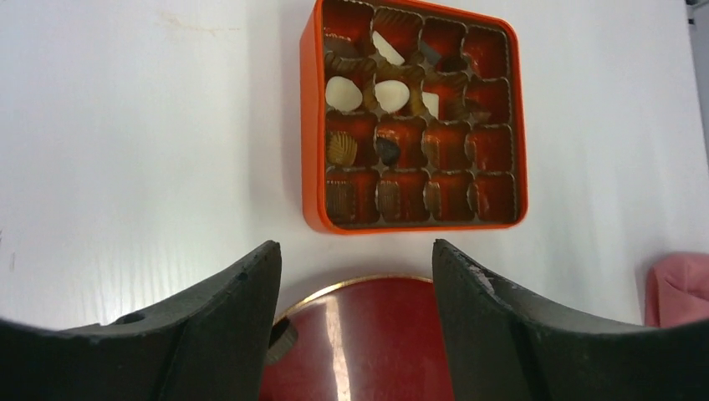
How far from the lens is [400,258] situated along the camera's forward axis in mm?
326

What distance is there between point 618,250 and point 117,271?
1.666 ft

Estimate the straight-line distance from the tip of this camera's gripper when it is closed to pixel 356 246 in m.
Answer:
0.164

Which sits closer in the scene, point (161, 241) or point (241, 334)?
point (241, 334)

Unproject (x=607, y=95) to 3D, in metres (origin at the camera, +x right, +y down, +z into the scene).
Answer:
(0.304, -0.131, 0.440)

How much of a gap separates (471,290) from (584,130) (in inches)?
16.30

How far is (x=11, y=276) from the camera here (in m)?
0.229

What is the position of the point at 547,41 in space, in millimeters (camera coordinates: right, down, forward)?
(215, -184, 412)

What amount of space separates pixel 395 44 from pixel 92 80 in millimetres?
231

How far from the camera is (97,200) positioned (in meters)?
0.248

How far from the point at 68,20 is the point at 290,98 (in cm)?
16.0

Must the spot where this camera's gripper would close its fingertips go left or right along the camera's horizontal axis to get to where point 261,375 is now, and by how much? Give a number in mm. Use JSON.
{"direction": "left", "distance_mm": 30}

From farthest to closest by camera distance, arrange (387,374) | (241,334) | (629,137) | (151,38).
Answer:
(629,137), (387,374), (151,38), (241,334)

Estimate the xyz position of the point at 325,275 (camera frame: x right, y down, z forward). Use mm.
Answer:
(-29, 61, 301)

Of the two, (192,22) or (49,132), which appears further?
(192,22)

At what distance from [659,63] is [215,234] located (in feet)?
1.933

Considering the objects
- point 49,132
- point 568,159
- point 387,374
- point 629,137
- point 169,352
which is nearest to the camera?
point 169,352

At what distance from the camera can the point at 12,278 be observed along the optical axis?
229mm

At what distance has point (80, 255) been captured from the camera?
0.796 feet

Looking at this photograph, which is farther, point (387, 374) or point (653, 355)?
point (387, 374)

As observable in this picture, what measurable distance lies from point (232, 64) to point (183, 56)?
0.036 metres

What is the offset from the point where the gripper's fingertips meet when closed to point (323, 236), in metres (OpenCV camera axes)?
(-0.029, 0.011, 0.154)

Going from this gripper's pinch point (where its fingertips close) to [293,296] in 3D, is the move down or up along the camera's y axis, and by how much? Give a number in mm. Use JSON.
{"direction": "down", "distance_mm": 58}

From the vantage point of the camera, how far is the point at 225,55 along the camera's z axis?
0.938 ft

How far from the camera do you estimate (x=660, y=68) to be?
1.576 ft

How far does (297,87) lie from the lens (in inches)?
12.00

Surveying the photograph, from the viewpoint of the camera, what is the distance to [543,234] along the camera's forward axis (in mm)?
387
